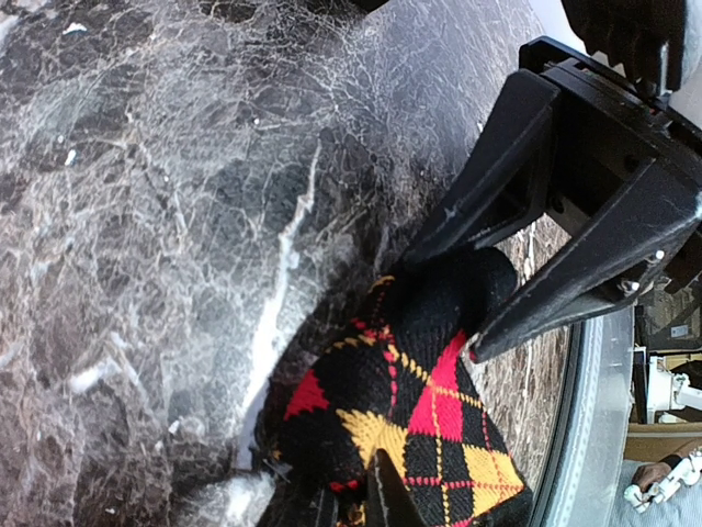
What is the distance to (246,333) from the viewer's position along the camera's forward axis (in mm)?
88

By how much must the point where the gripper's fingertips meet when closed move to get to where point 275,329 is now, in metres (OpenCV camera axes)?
(-0.019, -0.038, 0.001)

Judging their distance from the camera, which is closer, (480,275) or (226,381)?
(226,381)

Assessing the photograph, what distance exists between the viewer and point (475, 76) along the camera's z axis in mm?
204

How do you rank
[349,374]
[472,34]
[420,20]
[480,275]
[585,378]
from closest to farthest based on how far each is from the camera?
1. [349,374]
2. [480,275]
3. [420,20]
4. [472,34]
5. [585,378]

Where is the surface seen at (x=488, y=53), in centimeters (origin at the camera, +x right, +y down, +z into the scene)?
(10.8, -15.5, 23.3)

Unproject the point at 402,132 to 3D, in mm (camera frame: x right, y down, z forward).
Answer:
(24, -52, 141)

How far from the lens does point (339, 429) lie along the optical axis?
0.08m

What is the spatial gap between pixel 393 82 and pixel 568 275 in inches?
4.10

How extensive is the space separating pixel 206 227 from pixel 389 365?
2.17 inches

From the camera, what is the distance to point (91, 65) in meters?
0.07

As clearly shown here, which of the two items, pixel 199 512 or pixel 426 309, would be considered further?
pixel 426 309

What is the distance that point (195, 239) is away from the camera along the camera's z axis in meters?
0.08

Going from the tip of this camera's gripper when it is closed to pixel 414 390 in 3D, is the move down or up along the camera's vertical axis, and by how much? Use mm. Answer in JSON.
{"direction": "up", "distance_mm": 20}

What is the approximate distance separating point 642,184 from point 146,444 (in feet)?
0.45

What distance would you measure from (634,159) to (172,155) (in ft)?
0.42

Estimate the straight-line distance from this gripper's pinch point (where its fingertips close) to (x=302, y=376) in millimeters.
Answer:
28

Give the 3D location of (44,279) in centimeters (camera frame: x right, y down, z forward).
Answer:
(-5.9, 0.3, 5.8)

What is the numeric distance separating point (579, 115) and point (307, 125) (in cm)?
8.8

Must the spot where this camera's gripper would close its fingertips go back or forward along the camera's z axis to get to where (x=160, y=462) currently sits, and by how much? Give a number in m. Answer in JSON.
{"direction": "back", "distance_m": 0.024}

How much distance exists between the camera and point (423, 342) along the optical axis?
0.10 meters

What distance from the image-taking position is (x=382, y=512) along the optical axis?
2.39 inches

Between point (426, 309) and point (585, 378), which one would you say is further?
point (585, 378)

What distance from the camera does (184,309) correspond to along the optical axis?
0.08m

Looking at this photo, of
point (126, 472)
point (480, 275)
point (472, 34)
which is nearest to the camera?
point (126, 472)

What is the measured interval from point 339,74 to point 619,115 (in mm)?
95

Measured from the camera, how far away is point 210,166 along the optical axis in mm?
87
